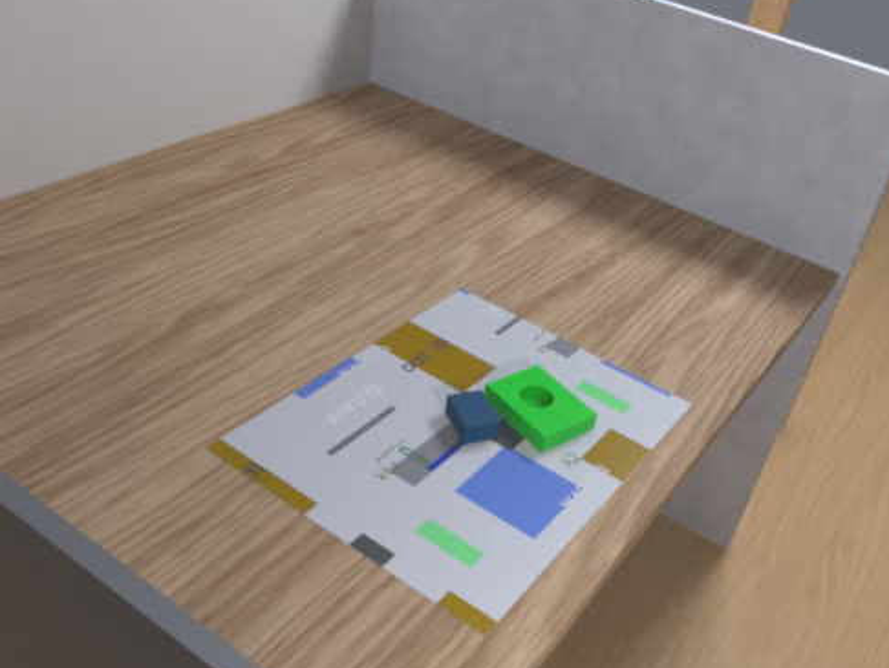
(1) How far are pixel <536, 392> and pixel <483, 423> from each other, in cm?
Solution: ~11.7 centimetres.
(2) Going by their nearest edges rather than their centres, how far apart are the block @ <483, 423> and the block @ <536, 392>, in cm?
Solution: ~1.4 centimetres.
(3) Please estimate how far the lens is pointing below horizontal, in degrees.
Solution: ~35 deg.
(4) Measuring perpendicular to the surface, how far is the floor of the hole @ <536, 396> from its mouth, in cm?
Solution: ~1.6 centimetres.
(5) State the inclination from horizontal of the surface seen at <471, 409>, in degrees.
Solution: ~0 deg.
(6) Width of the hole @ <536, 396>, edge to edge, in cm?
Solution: ~4.6 centimetres.
